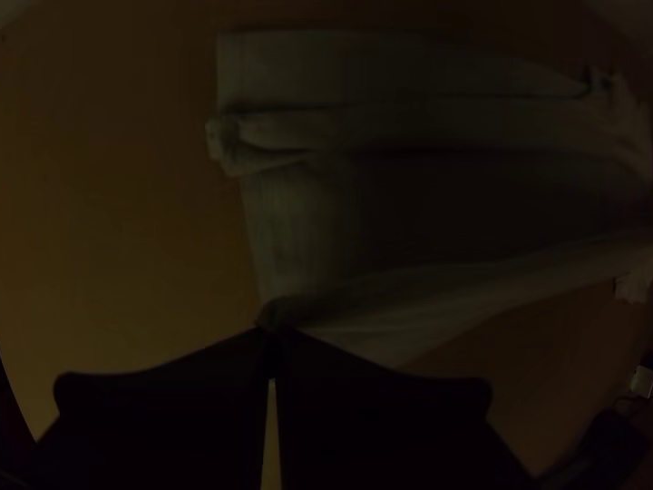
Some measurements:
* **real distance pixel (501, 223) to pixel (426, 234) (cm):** 6.9
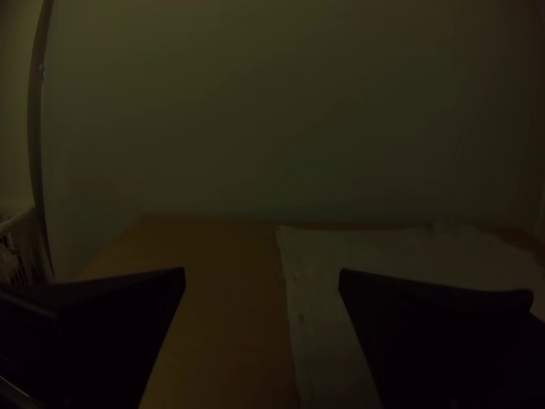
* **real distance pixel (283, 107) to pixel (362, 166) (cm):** 22.3
